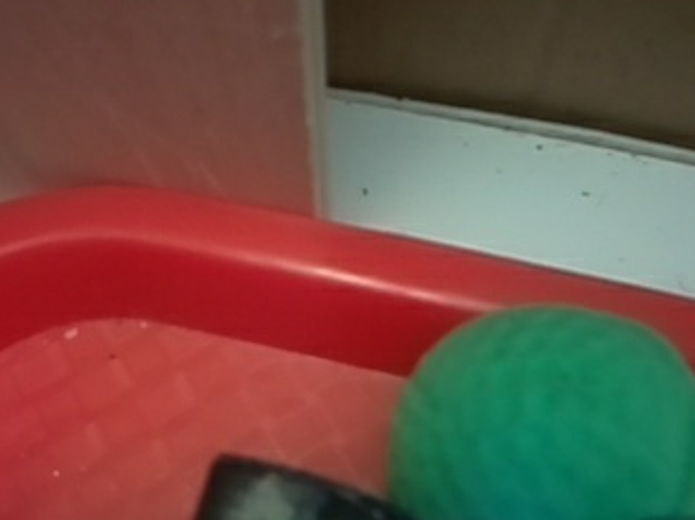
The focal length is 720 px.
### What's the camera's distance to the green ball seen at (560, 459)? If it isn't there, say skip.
7.5 centimetres

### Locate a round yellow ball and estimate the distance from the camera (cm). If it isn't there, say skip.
skip

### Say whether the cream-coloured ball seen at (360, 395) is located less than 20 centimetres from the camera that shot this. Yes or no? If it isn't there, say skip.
skip

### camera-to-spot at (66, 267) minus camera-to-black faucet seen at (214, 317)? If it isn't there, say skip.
skip

